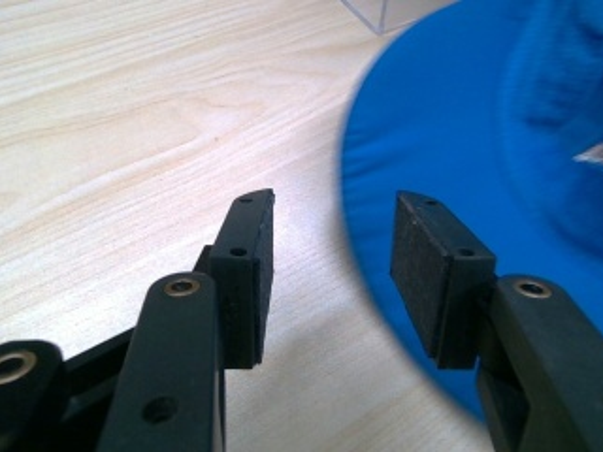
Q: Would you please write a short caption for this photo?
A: Black gripper over blue fabric on a wood-grain surface
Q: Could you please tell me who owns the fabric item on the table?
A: I'm sorry, but I can't tell who owns it from the photo.
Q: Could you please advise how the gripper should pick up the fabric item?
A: Gently pinch its edge.
Q: What depth would a depth sensor at the camera report for the blue brim located at 549,142? Answer in cm. Just the number.
A: 14.7
